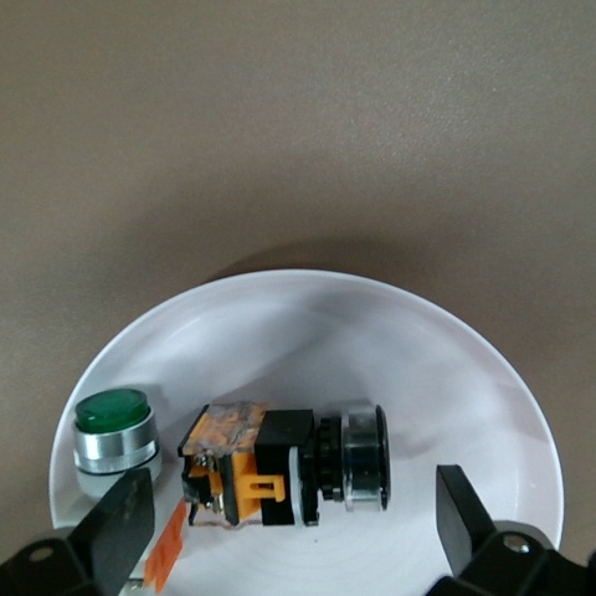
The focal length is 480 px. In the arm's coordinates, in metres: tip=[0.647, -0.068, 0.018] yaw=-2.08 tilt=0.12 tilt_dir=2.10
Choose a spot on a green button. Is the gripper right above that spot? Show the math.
Green button: pixel (112, 410)
Where the gripper would land: (294, 474)
Error right in the image ≈ -0.061 m
Error up in the image ≈ 0.022 m
Image right, in the arm's axes = (cos(yaw), sin(yaw)) = (cos(-2.08), sin(-2.08)) = (-0.487, -0.873)
Image up, in the arm's axes = (-sin(yaw), cos(yaw)) = (0.873, -0.487)
Move = error right × image right + error up × image up = -0.061 × (-0.487, -0.873) + 0.022 × (0.873, -0.487) = (0.049, 0.043) m
Target = tip + move = (0.647, -0.068) + (0.049, 0.043) = (0.696, -0.025) m
Length of the move = √(0.049² + 0.043²) = 0.065 m
Lined up (within 0.02 m)? 0.065 ≥ 0.02, so no
